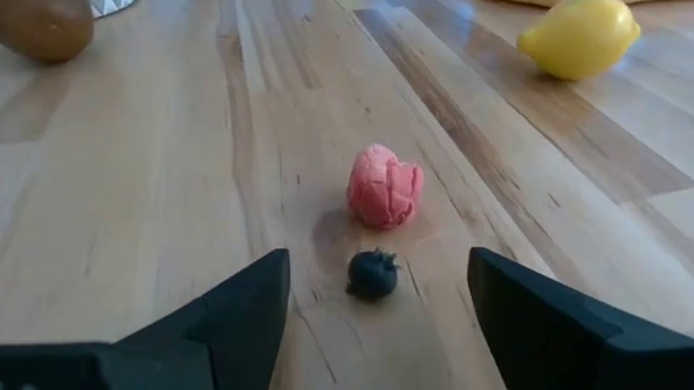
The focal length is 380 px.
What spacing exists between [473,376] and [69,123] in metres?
0.211

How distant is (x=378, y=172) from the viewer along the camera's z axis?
0.422ft

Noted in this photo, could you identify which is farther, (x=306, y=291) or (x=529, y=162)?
(x=529, y=162)

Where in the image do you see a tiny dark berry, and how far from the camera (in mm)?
(373,274), 115 mm

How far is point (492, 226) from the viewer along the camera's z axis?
0.142 meters

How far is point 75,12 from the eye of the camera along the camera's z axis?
0.222m

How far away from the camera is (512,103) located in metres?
0.206

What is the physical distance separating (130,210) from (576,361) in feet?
0.492

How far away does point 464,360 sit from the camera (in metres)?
0.106

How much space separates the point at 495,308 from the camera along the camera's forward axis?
89 mm

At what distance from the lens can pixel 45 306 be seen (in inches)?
4.61

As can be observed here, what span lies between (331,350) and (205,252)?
57mm

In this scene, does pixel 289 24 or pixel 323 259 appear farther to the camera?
pixel 289 24

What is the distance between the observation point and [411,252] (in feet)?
0.437

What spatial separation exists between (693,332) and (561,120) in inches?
4.52

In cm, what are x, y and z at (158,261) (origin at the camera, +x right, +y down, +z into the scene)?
(-6.4, 2.3, 13.0)

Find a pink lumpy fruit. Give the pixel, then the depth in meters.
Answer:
[384,185], 0.127 meters

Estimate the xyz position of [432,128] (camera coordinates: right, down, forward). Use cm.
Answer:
(4.2, -3.3, 18.8)

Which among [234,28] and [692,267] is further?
[234,28]
